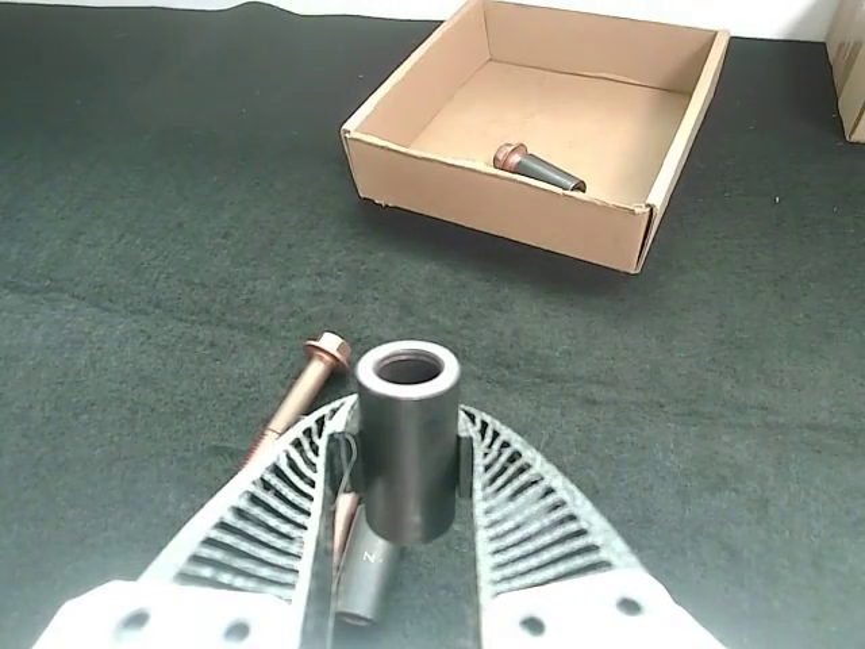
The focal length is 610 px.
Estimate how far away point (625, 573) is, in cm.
8.3
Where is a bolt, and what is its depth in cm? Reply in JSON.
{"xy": [329, 352], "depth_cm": 25.5}
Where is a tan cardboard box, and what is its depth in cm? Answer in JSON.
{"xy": [604, 95], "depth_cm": 36.6}
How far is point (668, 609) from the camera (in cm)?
7.7
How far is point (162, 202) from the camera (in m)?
0.366
